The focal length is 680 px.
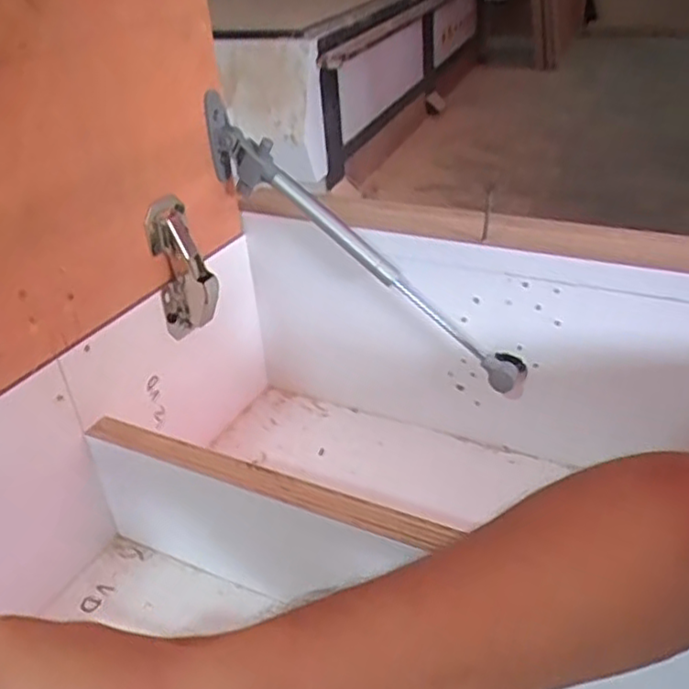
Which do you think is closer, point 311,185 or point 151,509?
point 151,509

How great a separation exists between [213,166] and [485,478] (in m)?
0.328

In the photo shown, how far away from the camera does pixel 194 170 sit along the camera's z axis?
516 mm

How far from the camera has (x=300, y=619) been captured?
23.6 centimetres

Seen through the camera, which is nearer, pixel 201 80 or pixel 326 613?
pixel 326 613

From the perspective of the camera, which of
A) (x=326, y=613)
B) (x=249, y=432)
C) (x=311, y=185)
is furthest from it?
(x=311, y=185)

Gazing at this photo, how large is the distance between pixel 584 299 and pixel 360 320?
0.180 m

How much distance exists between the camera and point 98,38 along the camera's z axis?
0.409m

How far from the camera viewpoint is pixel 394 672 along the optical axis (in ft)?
0.754

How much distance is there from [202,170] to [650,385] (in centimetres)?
36.6

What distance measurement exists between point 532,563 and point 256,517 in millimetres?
199

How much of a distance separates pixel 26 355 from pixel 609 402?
0.402 metres

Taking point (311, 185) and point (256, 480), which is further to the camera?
point (311, 185)

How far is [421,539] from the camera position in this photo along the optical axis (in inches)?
14.53

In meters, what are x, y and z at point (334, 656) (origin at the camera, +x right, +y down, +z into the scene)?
(-0.003, 0.104, 0.227)

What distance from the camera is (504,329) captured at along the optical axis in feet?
1.683

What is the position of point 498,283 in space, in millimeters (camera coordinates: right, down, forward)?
(112, -44, 495)

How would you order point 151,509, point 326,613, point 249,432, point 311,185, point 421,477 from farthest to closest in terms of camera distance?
point 311,185
point 249,432
point 421,477
point 151,509
point 326,613

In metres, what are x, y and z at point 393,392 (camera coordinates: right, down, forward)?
(0.043, 0.042, 0.594)

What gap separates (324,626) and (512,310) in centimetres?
32.2

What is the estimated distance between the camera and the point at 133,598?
471 millimetres

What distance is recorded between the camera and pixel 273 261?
0.579m

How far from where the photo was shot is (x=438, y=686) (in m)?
0.236
